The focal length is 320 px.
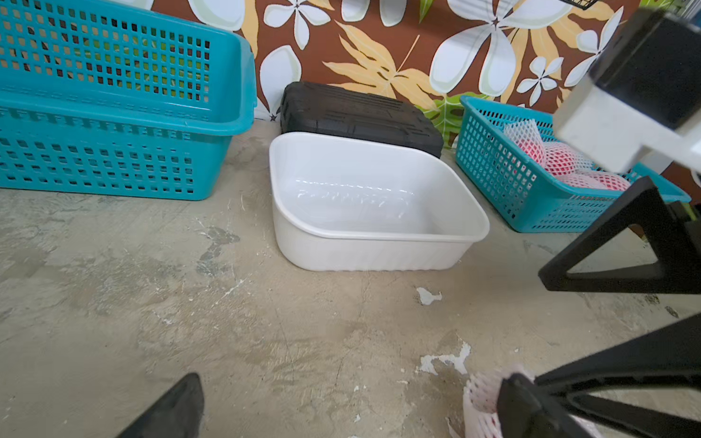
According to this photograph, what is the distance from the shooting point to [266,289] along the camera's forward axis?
0.959ft

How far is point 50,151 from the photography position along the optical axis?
10.24 inches

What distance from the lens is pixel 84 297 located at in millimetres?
242

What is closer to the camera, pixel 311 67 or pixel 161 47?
pixel 161 47

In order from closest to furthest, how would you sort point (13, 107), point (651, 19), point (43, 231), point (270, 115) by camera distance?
point (651, 19) < point (13, 107) < point (43, 231) < point (270, 115)

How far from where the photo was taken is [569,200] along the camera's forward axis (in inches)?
16.59

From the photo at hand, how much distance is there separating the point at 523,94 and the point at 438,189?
387 mm

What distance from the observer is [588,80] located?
0.357 feet

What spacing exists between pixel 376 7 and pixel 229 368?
49.2 centimetres

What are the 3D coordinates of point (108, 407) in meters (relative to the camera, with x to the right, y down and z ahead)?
(-0.150, 0.109, 0.201)

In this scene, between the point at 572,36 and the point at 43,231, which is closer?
the point at 43,231

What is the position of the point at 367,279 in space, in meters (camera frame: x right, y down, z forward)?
(0.019, 0.059, 0.335)

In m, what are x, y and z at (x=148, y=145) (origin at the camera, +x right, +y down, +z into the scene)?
(-0.172, -0.059, 0.272)

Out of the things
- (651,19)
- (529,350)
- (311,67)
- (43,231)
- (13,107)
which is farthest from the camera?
(311,67)

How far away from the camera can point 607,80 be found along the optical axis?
0.102 m

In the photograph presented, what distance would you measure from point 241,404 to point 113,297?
12.7 cm

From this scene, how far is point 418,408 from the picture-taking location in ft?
0.839

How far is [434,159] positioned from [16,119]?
41.1 cm

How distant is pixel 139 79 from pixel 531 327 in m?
0.572

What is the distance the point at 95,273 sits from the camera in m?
0.258

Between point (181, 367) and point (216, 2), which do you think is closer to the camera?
point (181, 367)

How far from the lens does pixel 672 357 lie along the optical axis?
103mm

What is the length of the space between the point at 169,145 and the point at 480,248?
0.381 m
